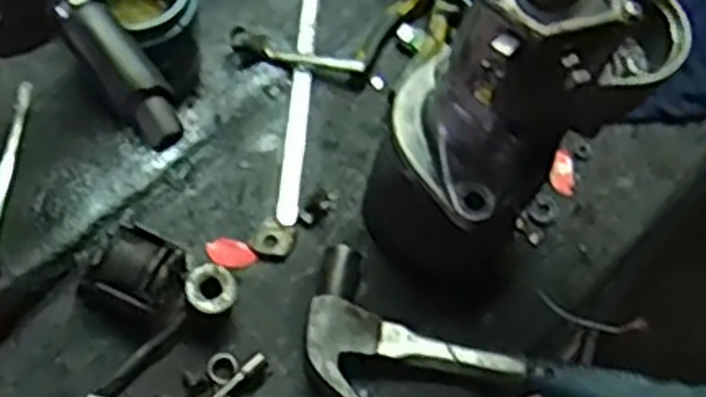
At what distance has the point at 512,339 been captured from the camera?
673 millimetres

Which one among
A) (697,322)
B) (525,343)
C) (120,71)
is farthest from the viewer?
(697,322)

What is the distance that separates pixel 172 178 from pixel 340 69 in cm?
16.3

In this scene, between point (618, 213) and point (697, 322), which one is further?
point (697, 322)

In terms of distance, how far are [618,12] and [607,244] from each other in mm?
279

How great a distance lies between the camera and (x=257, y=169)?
711 mm

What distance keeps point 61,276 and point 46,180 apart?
0.258 ft

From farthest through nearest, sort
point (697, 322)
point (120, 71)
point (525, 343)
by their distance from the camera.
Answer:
point (697, 322)
point (525, 343)
point (120, 71)

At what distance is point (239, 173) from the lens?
707mm

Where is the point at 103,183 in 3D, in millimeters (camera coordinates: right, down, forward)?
(-193, -11, 690)

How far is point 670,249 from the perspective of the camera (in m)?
1.908

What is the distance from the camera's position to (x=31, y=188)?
0.682m

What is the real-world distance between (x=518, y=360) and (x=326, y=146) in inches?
8.68

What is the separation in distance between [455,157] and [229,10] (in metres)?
0.296

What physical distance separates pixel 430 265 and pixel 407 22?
214 mm

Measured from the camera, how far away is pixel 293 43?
76.4cm

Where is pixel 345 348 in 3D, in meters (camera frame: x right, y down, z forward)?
(-0.006, 0.105, 0.637)

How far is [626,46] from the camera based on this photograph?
1.944 ft

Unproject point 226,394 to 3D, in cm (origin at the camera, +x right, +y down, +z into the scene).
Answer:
(-9.0, 13.8, 63.4)

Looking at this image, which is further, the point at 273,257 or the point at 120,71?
the point at 273,257

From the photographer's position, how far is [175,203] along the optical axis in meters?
0.691

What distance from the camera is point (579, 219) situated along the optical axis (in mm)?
729
